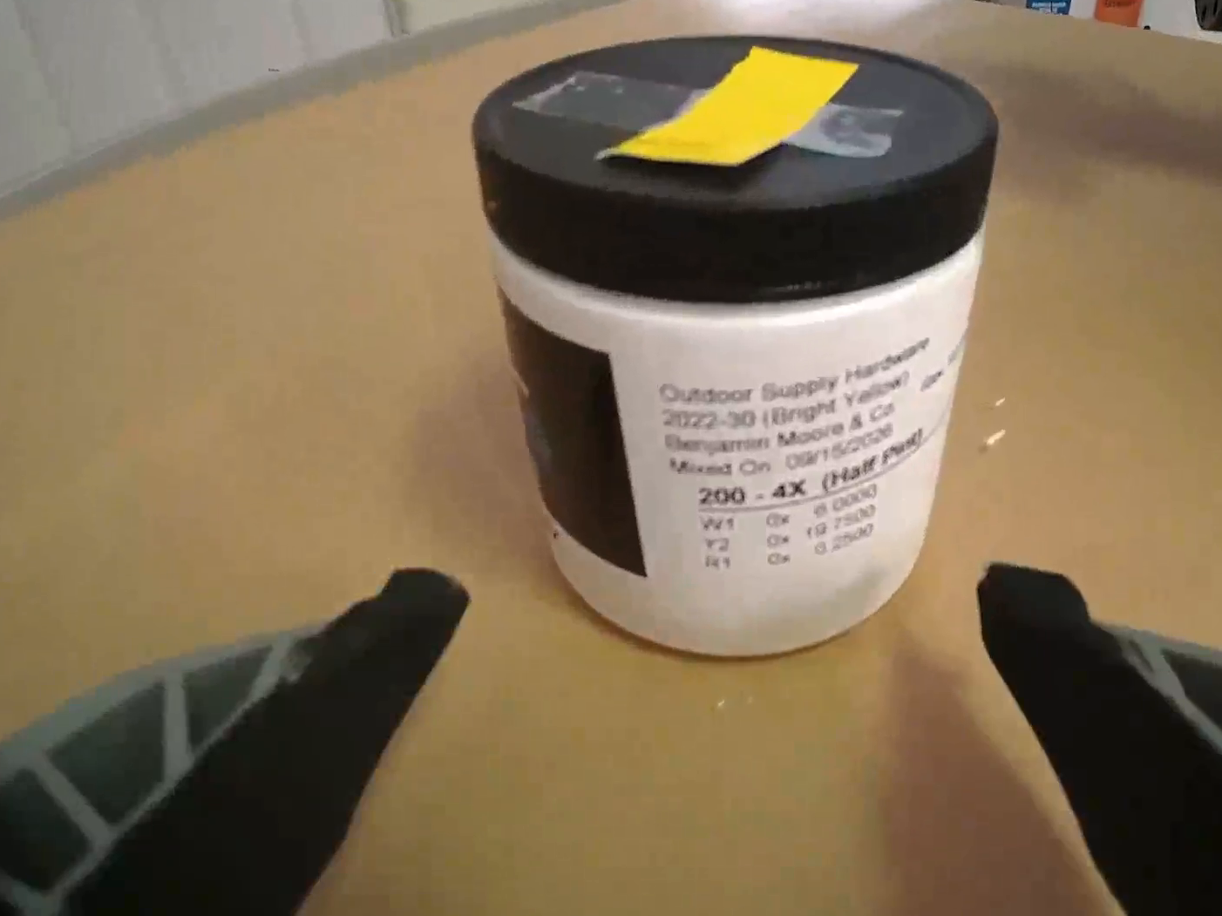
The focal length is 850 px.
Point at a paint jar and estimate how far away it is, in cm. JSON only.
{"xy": [736, 347], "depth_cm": 10.0}
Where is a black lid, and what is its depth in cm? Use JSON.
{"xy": [782, 227], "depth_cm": 9.2}
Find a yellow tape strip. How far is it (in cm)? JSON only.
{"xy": [766, 100], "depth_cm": 11.4}
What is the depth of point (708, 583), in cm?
12.5
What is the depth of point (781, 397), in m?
0.105
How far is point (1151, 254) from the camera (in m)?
0.249
